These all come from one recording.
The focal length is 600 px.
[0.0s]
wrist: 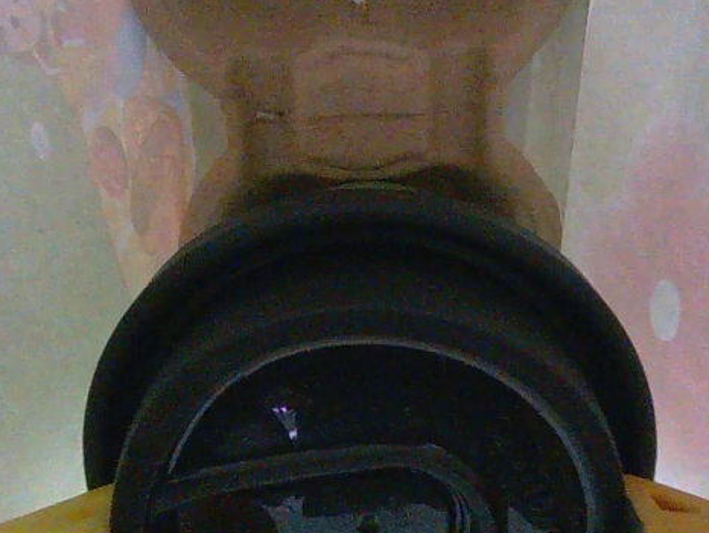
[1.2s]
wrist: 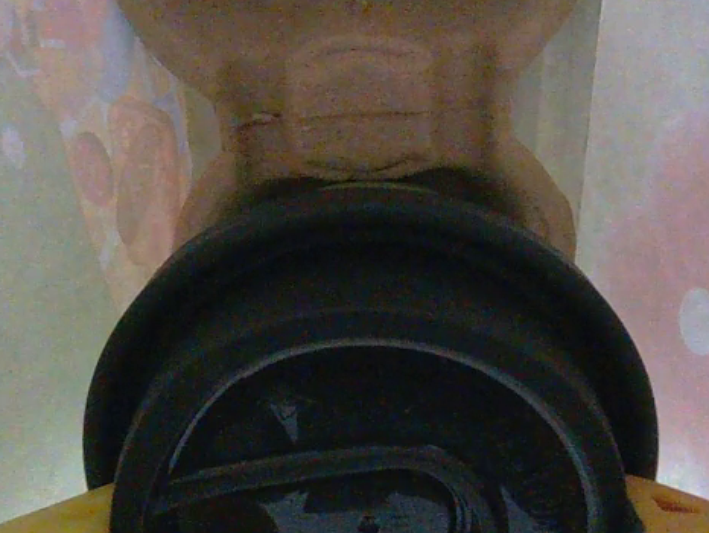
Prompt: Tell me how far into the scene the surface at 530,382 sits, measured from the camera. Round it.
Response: approx. 7 centimetres

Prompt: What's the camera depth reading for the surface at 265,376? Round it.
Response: approx. 8 centimetres

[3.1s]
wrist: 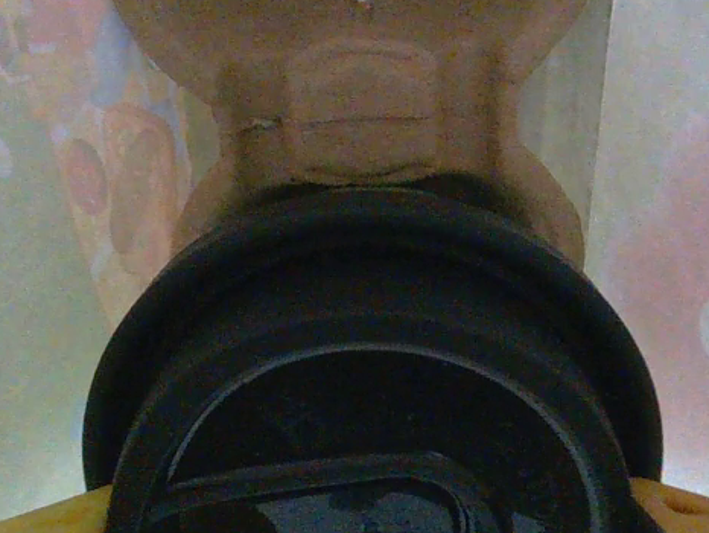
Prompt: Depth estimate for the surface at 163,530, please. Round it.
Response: approx. 7 centimetres

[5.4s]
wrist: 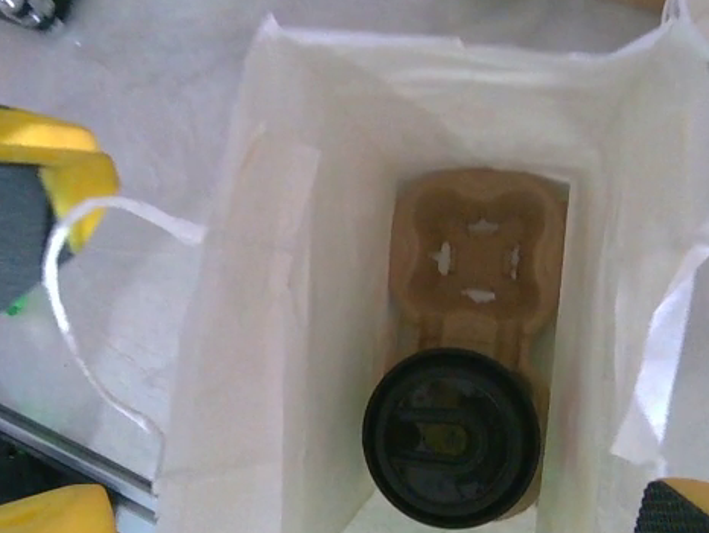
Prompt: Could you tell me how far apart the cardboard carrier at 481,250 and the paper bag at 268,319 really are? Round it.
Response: approx. 22 centimetres

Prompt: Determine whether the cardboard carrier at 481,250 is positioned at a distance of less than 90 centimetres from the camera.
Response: yep

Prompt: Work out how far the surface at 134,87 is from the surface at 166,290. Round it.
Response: approx. 17 centimetres

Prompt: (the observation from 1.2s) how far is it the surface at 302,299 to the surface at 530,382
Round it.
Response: approx. 3 centimetres

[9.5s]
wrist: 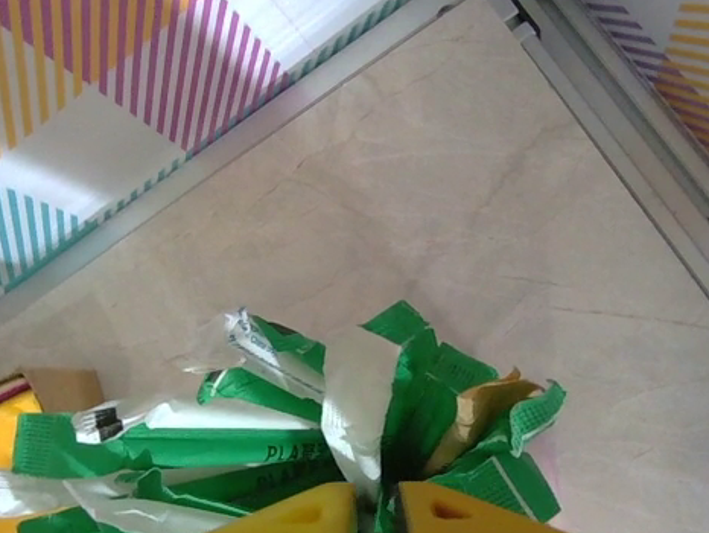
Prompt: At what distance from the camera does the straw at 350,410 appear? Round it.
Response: approx. 11 centimetres

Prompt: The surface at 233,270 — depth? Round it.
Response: approx. 37 centimetres

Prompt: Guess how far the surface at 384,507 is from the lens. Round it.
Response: approx. 10 centimetres

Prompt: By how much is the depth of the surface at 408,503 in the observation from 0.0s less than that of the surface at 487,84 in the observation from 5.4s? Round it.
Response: 12 centimetres

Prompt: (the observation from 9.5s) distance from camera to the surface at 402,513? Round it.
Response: approx. 8 centimetres

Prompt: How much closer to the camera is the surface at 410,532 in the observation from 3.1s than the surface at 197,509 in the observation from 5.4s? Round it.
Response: 10 centimetres

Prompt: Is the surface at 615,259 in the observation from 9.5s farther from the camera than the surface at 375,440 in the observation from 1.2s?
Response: yep

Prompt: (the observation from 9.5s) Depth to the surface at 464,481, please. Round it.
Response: approx. 10 centimetres

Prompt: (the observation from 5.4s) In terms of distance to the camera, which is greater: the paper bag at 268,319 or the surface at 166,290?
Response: the surface at 166,290

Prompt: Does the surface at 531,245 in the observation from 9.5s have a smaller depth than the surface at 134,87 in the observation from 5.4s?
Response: yep

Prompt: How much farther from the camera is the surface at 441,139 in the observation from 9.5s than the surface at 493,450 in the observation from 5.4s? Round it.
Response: 6 centimetres

